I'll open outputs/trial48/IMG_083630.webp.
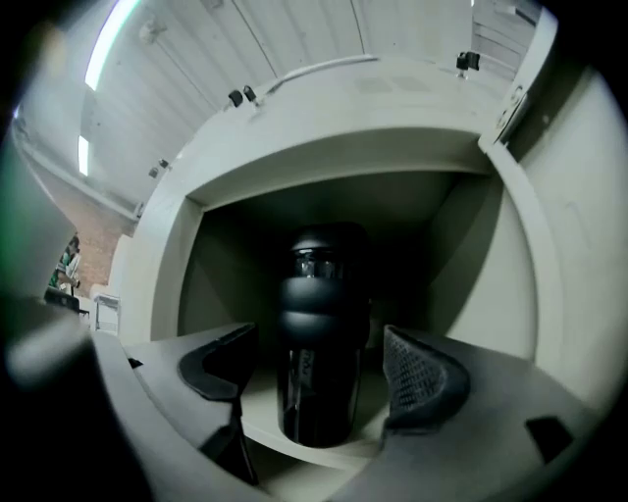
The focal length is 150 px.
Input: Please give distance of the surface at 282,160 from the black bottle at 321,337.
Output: 12.5 cm
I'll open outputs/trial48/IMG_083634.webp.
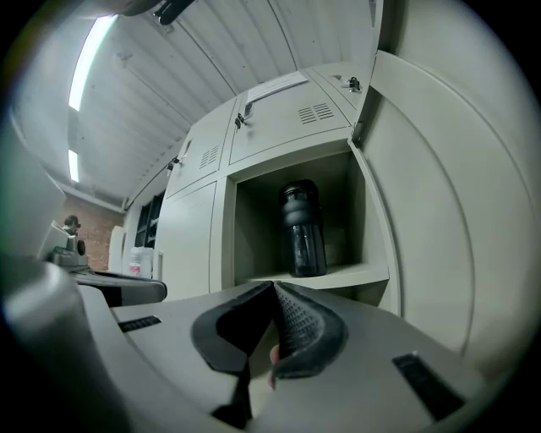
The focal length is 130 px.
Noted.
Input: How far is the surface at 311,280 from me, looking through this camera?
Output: 19.4 cm
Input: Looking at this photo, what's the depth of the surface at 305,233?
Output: 23.5 cm
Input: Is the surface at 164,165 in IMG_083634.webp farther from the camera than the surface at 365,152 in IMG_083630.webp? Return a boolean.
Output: true
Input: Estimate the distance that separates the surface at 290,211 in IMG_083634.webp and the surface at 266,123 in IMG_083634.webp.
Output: 22.1 cm
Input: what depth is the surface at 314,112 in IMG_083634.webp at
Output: 22.6 cm
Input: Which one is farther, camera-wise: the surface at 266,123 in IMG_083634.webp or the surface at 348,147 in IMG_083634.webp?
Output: the surface at 266,123 in IMG_083634.webp
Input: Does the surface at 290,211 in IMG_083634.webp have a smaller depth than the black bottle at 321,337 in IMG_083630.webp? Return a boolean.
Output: false
